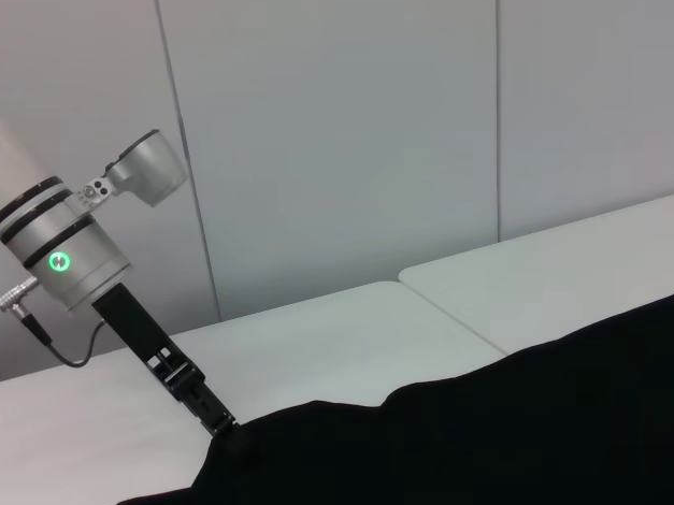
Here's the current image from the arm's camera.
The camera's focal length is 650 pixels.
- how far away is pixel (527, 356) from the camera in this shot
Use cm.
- Approx. 59.5 centimeters.
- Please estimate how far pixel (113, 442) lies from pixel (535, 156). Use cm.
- Approx. 62.2 centimeters.
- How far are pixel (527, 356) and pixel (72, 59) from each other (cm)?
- Approx. 53.1 centimeters.
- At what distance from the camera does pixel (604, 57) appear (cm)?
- Approx. 84.5 centimeters.
